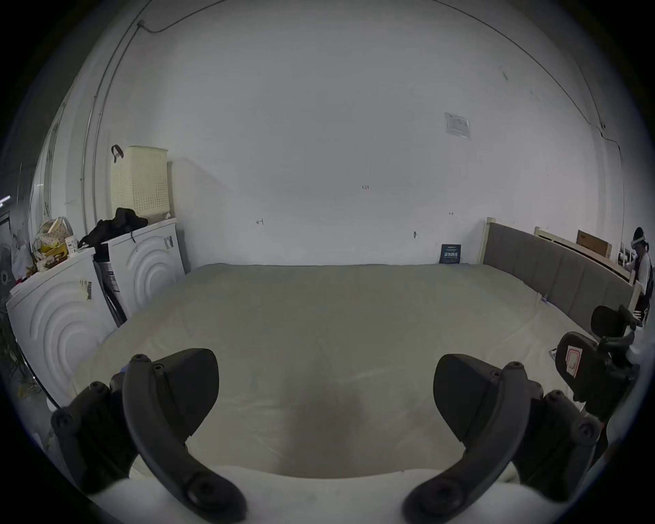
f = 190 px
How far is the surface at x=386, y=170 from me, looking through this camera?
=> The camera is 40.2 inches from the surface at x=386, y=170.
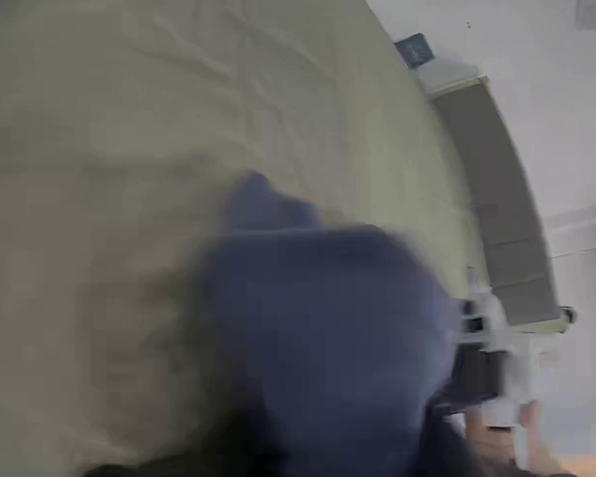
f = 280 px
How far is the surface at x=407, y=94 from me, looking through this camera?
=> The camera is 23.0 inches from the surface at x=407, y=94.
